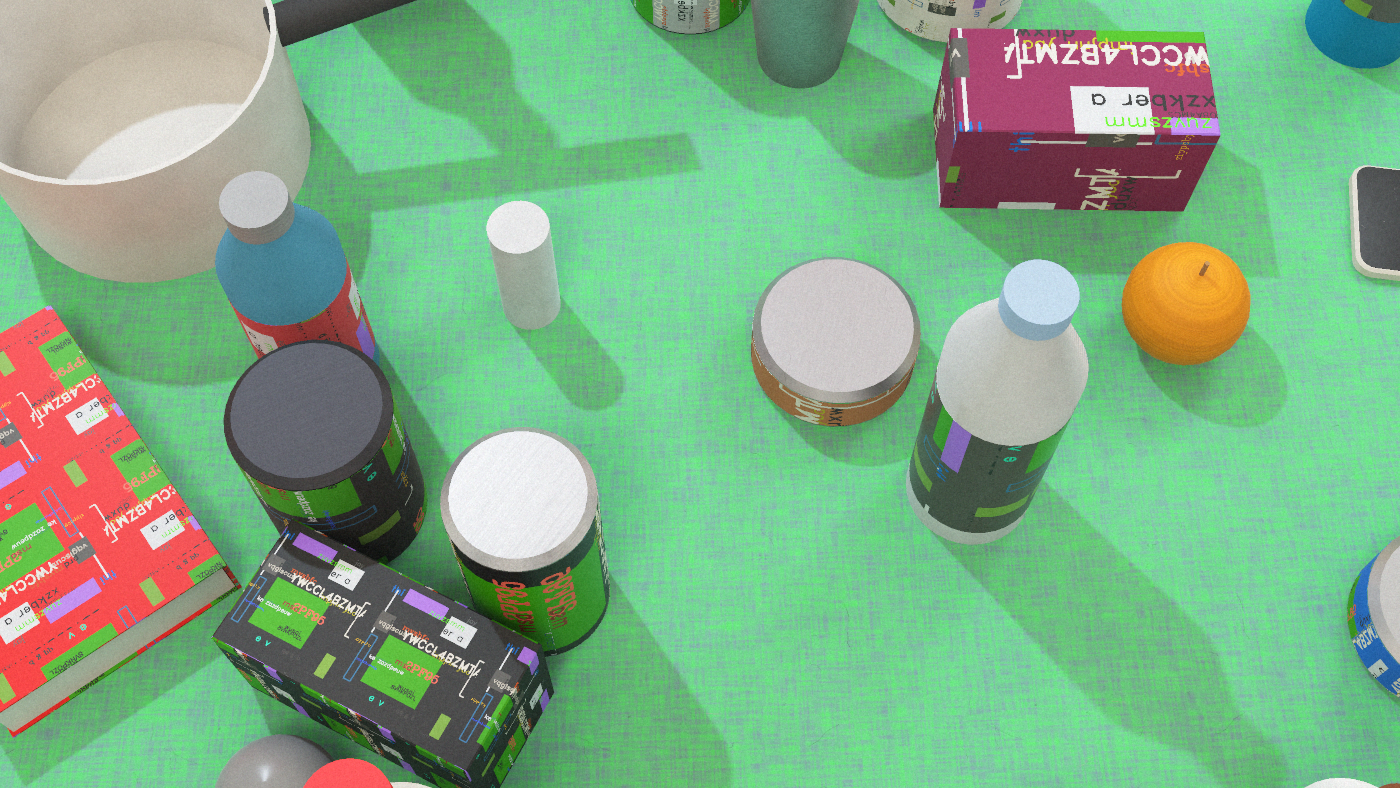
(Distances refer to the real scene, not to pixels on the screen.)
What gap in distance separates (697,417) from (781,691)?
14.9 centimetres

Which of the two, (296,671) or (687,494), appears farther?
(687,494)

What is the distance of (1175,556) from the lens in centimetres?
78.7

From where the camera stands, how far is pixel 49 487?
0.768m

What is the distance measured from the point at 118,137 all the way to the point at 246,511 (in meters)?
0.245

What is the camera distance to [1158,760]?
0.741m

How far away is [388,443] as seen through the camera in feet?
2.307

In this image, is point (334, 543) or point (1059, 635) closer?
point (334, 543)

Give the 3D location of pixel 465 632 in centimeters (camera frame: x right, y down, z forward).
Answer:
(-10.1, 10.3, 69.2)

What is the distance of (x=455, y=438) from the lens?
2.674ft

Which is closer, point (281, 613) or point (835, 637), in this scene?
point (281, 613)

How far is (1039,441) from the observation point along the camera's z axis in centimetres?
68.9

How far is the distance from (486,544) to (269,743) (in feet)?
0.454

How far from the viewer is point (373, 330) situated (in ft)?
2.768

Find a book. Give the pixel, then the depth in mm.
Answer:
(83, 530), 758 mm

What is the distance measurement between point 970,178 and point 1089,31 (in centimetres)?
9.9

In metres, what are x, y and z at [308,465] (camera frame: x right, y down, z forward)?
(-0.168, 0.031, 0.687)

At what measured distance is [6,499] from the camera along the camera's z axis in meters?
0.766

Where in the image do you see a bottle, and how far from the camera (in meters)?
[286, 270], 0.719 meters
